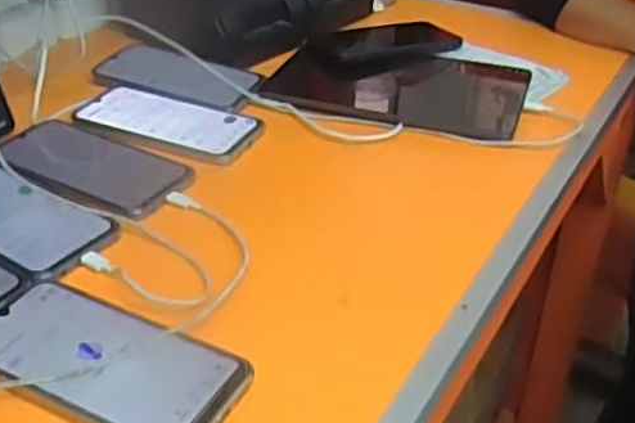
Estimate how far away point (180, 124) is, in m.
0.745
